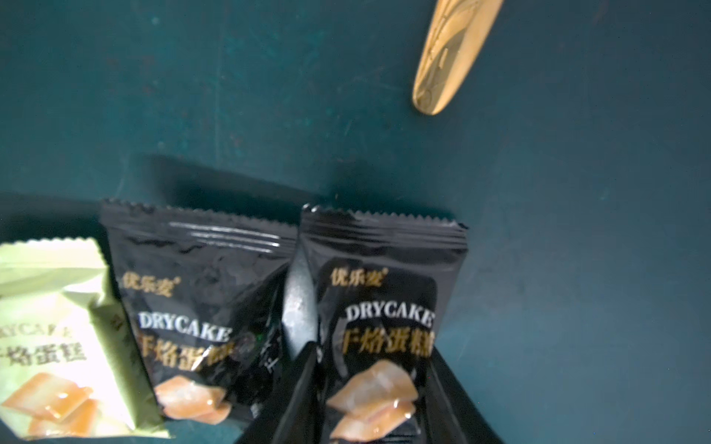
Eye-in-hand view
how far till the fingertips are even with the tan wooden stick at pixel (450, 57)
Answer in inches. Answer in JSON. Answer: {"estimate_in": 0.9}
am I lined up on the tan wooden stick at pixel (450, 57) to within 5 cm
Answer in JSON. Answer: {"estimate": false}
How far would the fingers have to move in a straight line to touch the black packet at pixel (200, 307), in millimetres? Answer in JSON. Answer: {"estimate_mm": 58}
